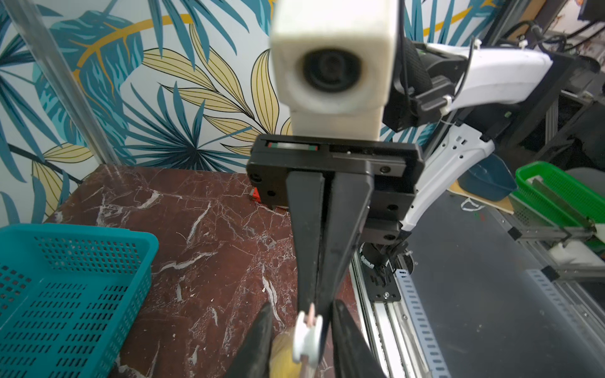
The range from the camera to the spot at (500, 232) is 0.649 m.
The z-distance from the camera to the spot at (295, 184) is 0.113 m.
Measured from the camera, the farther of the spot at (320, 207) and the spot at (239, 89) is the spot at (239, 89).
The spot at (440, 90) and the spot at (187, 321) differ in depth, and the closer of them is the spot at (440, 90).
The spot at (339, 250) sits 0.099 m from the camera.
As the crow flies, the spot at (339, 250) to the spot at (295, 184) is 0.039 m.
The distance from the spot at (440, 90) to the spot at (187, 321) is 0.499 m.
